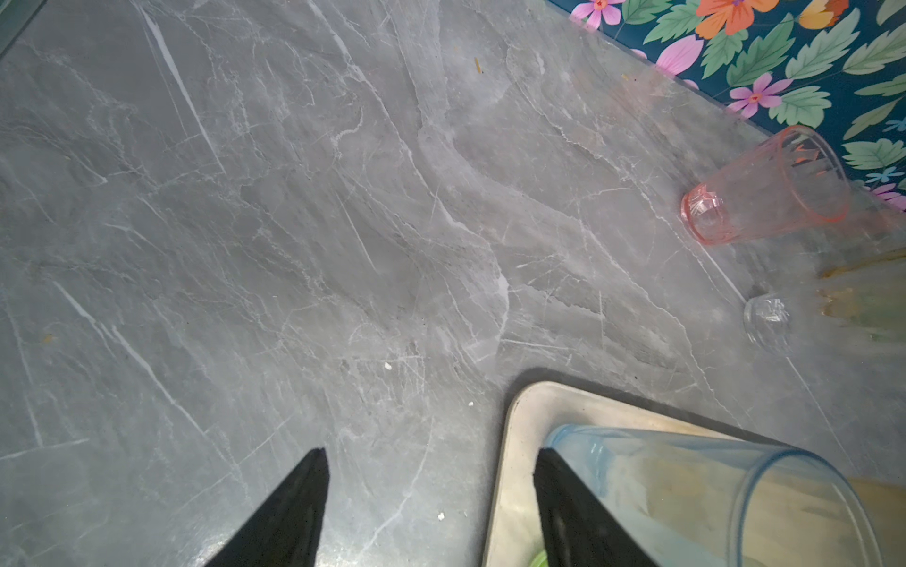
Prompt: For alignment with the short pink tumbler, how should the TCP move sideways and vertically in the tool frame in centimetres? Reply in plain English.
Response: I'd say 28.8 centimeters right and 3.5 centimeters up.

